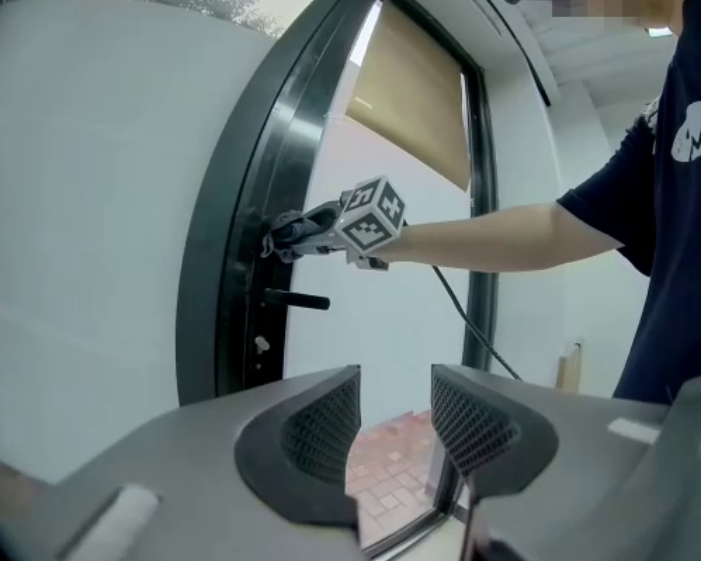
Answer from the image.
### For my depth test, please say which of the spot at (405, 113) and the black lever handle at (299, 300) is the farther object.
The spot at (405, 113)

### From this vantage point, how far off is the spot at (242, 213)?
35.0 centimeters

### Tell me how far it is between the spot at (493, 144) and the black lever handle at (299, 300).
120.9 centimeters

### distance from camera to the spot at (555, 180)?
61.1 centimeters

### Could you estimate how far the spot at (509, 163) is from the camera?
77.2 centimeters

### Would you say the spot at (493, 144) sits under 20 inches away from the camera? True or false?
False

